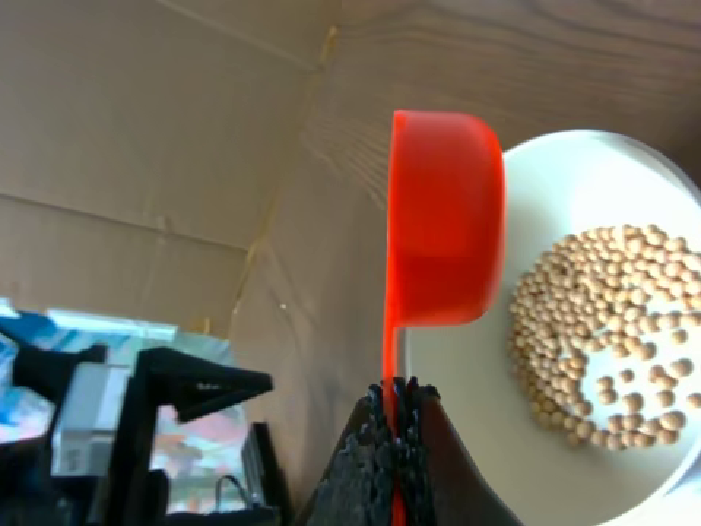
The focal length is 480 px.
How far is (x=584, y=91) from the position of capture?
32.1 centimetres

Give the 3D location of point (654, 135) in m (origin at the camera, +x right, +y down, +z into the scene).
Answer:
(0.182, -0.076, 0.268)

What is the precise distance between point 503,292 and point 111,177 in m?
0.794

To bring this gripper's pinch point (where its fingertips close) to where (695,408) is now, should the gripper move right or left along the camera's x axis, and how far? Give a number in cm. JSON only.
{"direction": "right", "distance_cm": 13.5}

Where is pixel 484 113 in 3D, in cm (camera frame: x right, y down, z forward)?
(12.0, -13.4, 41.7)

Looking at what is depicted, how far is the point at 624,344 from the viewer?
21.5 centimetres

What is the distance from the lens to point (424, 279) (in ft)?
0.311

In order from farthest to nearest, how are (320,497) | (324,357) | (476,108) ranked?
(324,357) > (476,108) > (320,497)

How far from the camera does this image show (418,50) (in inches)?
21.88

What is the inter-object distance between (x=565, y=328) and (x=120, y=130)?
0.820 meters

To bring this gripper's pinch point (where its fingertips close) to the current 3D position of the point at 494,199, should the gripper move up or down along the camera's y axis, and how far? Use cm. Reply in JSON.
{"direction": "up", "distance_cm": 4.8}

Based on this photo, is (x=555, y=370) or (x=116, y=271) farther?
(x=116, y=271)

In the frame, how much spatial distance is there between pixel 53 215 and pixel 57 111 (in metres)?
0.181

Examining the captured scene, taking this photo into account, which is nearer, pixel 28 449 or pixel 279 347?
pixel 28 449

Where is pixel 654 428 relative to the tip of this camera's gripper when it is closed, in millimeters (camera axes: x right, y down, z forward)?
(125, 37, 100)

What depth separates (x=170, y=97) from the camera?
0.836m

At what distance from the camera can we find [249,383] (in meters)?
0.335

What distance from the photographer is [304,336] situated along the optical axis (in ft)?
2.195

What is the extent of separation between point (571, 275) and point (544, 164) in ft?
0.212

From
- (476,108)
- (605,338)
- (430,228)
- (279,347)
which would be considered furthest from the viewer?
(279,347)

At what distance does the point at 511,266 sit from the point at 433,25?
384 mm

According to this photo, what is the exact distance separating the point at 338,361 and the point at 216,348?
593 mm

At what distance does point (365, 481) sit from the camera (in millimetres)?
66

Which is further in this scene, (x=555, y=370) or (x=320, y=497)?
(x=555, y=370)

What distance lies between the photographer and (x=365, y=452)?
7.4 cm

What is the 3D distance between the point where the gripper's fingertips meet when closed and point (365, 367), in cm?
41.6

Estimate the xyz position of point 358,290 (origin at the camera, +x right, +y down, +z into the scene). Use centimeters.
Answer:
(1.0, 3.2, 55.9)
